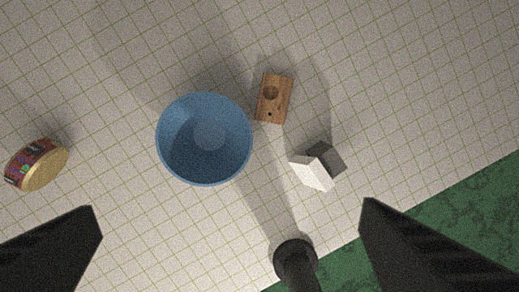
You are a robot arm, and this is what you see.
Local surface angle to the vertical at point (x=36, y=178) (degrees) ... 0
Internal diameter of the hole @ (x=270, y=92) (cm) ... 2.7
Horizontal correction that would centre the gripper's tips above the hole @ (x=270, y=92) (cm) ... 8.3
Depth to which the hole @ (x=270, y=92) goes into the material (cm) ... 1.1
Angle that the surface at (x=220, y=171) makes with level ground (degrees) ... 61
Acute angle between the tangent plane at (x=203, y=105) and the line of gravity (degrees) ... 33
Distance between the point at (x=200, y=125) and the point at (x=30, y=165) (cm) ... 24.9
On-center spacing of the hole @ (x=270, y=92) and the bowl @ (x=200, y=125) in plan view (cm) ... 13.1
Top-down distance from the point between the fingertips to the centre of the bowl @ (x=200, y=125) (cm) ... 5.1
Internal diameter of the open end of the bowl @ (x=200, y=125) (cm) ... 13.8
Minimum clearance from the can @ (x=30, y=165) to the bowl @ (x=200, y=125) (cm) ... 15.9
